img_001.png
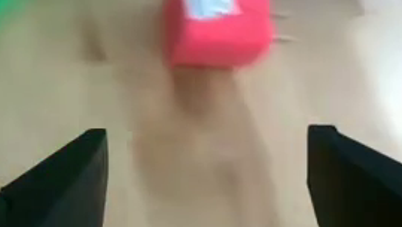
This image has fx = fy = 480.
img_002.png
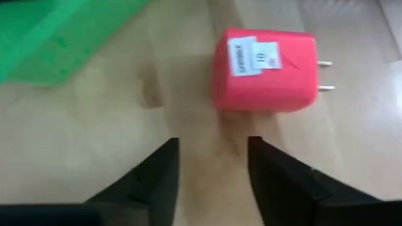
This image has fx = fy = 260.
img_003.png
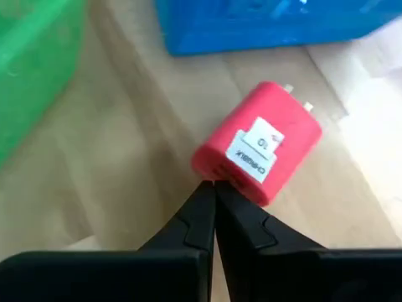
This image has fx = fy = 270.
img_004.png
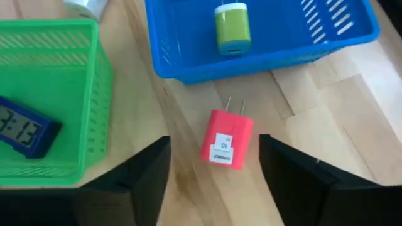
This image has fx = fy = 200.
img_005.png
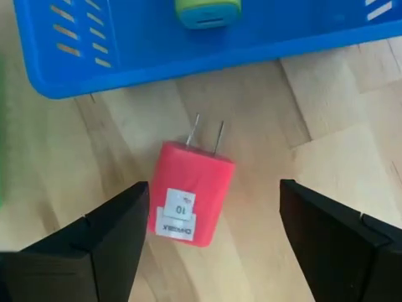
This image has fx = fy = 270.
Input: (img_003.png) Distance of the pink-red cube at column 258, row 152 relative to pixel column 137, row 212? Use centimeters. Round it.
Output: 6
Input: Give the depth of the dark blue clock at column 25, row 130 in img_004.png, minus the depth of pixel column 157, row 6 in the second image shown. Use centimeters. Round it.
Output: 4
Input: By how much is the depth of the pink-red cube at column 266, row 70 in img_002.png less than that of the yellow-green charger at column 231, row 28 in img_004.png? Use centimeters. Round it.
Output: 6
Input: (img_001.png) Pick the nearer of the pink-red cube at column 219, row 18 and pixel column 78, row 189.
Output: pixel column 78, row 189
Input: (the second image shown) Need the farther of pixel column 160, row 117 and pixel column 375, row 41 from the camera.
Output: pixel column 375, row 41
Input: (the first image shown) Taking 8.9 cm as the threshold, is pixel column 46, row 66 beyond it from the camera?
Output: yes
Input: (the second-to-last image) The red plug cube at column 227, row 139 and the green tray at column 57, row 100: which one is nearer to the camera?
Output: red plug cube
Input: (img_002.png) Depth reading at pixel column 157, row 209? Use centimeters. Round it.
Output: 7
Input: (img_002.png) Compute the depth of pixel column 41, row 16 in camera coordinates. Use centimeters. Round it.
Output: 13
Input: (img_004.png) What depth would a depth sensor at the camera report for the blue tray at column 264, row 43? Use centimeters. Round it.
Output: 20
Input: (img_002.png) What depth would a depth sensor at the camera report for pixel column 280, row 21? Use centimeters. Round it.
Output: 15
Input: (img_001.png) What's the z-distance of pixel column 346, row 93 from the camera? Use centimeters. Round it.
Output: 25
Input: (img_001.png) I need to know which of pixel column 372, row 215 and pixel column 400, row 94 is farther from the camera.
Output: pixel column 400, row 94
